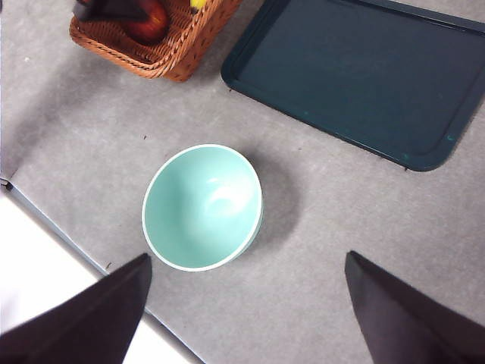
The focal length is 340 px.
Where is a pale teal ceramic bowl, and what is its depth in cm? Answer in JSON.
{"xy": [203, 206], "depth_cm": 36.4}
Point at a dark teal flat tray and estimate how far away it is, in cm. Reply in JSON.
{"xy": [363, 76], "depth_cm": 36.0}
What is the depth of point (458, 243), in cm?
28.9
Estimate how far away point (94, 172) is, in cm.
43.5
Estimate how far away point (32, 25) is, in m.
0.58
